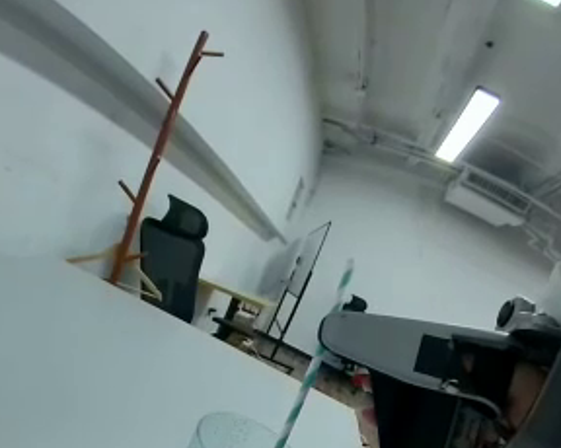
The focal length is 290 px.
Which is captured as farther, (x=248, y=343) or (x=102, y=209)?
(x=248, y=343)

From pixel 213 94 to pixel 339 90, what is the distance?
7.550 feet

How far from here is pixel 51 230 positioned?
2.885 feet

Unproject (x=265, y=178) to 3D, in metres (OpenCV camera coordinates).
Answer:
(-0.116, -0.390, 2.649)

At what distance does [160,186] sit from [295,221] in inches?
120.45

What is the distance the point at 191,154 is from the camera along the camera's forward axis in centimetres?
173.1

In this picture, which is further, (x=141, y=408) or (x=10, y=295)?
(x=10, y=295)

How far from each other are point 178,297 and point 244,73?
1338 millimetres

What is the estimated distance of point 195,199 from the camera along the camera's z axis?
6.289 feet

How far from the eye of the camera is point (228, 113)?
170.5 centimetres

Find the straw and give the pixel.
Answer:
(291, 421)

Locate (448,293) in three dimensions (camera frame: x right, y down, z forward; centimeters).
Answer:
(236.9, 80.3, 407.7)

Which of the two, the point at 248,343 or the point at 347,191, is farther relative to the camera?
the point at 347,191

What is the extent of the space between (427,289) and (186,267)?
3729 mm

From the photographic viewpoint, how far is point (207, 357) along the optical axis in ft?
1.773

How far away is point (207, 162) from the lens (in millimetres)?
1889

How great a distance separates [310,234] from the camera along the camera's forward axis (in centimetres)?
439.4

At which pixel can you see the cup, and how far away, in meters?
[236,441], 0.176 meters

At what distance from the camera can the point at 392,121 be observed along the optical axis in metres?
3.865
